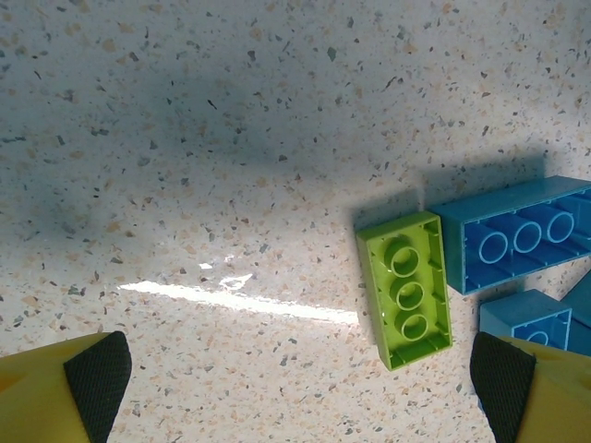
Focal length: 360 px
Input: quick q: the point at 243,67 under 0.07 m from the cam?
Output: no
Input: Estimate depth: the blue brick at 517,235. Measure in meters.
Output: approx. 0.15 m
Input: Does the camera see the point at 440,142 at a greater distance than the point at 123,113?
Output: yes
Input: Work out how far the lime green brick at 406,291 is from the camera's viewpoint. Measure in meters.
Output: approx. 0.15 m
